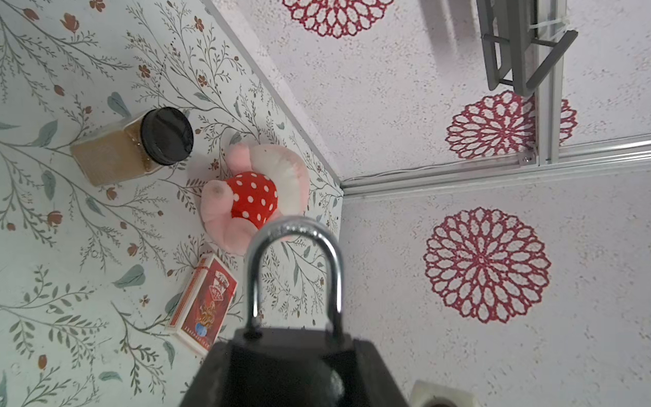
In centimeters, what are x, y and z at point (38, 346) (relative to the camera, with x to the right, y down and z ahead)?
(-22.2, 10.2, 25.8)

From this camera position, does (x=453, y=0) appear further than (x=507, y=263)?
No

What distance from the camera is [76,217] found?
11.26 inches

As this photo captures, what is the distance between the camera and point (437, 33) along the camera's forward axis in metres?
0.519

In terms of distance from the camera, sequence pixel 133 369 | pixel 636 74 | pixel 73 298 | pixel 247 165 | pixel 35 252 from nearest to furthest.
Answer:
pixel 35 252
pixel 73 298
pixel 133 369
pixel 247 165
pixel 636 74

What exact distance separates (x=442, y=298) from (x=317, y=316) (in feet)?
0.796

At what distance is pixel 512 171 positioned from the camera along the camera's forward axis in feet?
2.370

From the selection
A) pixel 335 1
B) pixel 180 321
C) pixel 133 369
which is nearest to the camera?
pixel 133 369

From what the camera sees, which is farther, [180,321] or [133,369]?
[180,321]

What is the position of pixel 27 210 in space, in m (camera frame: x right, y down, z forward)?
(-0.236, 0.005, 0.253)

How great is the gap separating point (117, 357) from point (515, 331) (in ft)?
1.960

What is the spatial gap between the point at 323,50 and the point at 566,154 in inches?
19.21

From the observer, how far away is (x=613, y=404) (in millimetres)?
550

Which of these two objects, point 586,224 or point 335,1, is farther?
point 586,224

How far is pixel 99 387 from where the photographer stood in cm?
30.0

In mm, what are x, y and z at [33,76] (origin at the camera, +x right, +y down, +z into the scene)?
(-245, -99, 258)

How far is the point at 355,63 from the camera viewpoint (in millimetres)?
584

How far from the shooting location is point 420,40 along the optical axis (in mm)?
533

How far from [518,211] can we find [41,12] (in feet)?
2.541

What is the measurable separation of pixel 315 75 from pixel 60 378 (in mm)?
528

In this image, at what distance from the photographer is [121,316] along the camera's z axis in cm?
32.1

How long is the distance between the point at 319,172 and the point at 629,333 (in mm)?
535

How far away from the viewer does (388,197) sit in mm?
846
